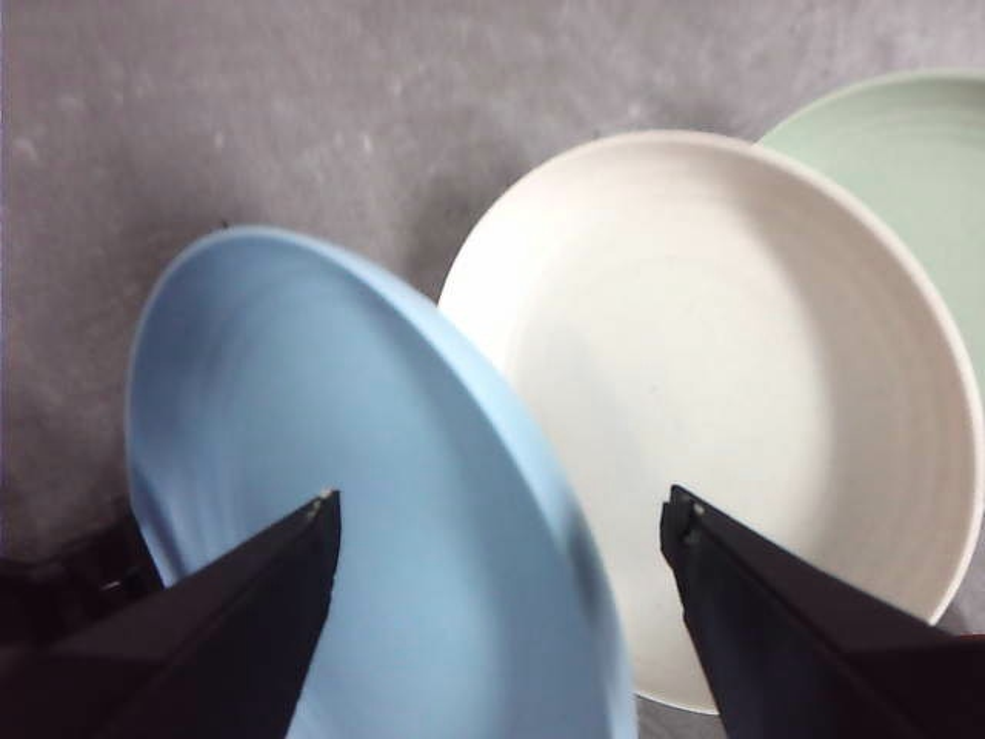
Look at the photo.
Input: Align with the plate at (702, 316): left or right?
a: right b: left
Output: a
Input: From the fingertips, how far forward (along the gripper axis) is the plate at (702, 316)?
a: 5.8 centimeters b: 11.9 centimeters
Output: b
